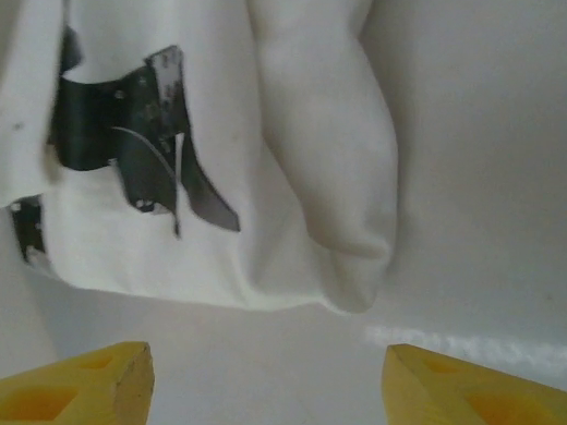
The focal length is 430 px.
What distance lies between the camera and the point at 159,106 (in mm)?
148

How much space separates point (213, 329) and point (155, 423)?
12.2cm

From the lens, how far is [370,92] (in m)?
0.12

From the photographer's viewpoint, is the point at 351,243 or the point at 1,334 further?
the point at 1,334

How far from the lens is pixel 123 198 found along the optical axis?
176 millimetres

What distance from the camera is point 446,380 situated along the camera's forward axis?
2.97 inches

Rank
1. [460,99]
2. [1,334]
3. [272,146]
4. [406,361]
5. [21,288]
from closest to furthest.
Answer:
[406,361] < [460,99] < [272,146] < [21,288] < [1,334]

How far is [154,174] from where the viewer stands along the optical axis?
162 mm

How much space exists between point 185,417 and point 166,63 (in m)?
0.21

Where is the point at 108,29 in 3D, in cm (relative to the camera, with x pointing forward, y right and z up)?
(13.5, -5.7, 5.9)

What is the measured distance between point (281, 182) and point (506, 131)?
0.201ft

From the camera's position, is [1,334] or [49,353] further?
[1,334]

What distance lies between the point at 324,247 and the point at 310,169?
25 millimetres

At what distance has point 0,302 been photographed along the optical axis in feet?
1.29

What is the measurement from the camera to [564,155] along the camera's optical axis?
104 mm

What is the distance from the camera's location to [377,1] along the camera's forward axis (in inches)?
4.56

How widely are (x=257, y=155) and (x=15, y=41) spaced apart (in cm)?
9.1

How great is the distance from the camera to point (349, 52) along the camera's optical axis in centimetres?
11.8

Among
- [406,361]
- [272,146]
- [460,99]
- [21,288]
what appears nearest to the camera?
[406,361]

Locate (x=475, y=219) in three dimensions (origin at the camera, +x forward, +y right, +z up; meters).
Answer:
(0.120, 0.053, -0.002)

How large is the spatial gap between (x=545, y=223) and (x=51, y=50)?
6.05 inches

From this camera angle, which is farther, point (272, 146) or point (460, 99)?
point (272, 146)

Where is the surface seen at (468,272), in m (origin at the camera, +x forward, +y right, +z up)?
(0.126, 0.053, -0.017)
